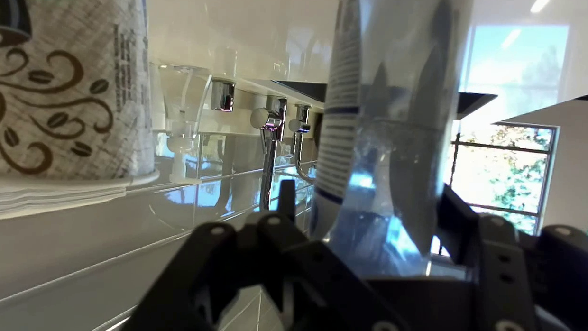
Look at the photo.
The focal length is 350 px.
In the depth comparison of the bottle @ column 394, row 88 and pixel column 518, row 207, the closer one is the bottle @ column 394, row 88.
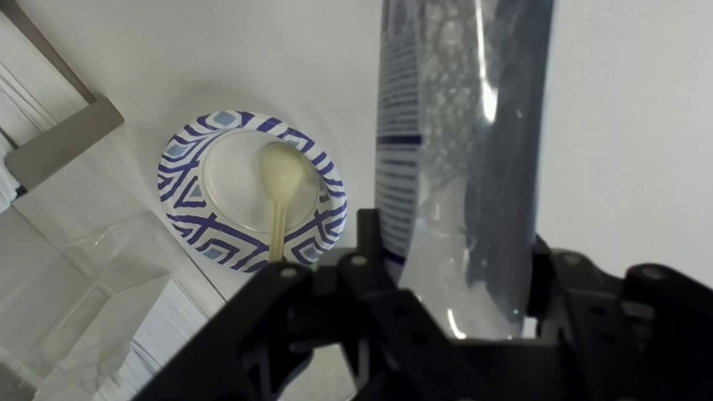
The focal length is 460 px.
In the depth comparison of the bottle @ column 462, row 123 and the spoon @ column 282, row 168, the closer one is the bottle.
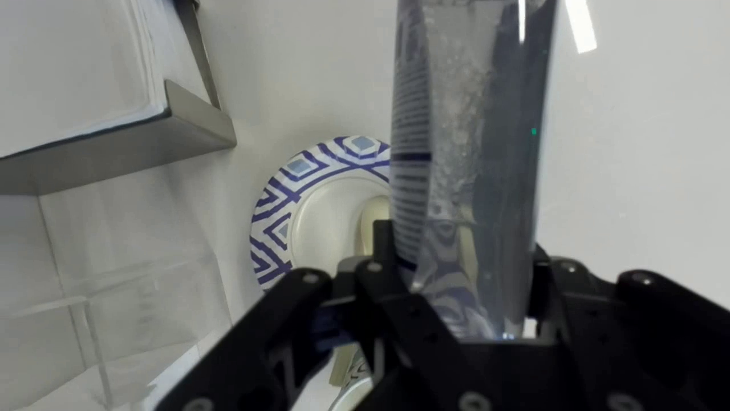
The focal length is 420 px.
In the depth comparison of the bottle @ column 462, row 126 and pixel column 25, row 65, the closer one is the bottle @ column 462, row 126.
